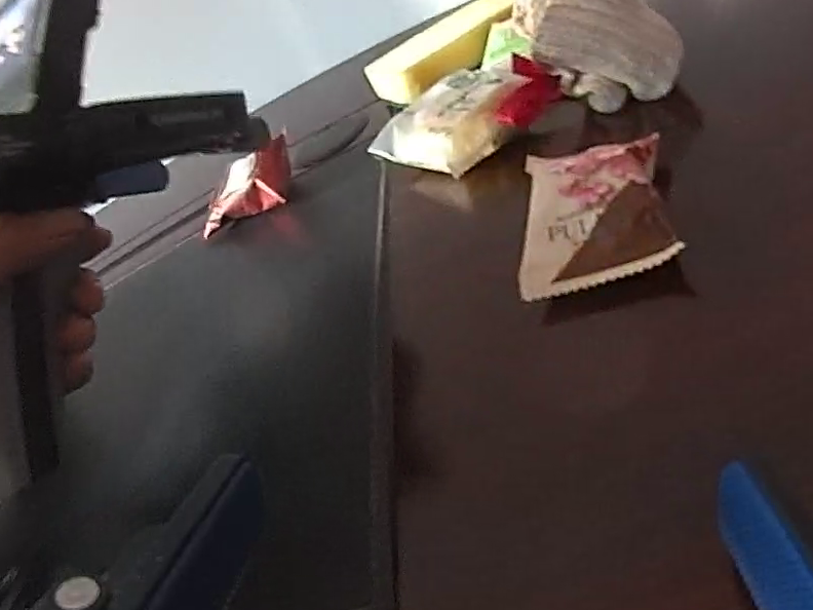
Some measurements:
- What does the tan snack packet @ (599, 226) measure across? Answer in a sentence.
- The true width of the tan snack packet @ (599, 226) is 4.6 centimeters.
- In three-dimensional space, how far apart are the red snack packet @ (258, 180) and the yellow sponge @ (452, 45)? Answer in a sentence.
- The yellow sponge @ (452, 45) lies at a distance from the red snack packet @ (258, 180) of about 14.4 centimeters.
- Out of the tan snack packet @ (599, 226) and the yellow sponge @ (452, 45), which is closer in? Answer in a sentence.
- When the tan snack packet @ (599, 226) and the yellow sponge @ (452, 45) are compared by distance to the camera, the closer is the tan snack packet.
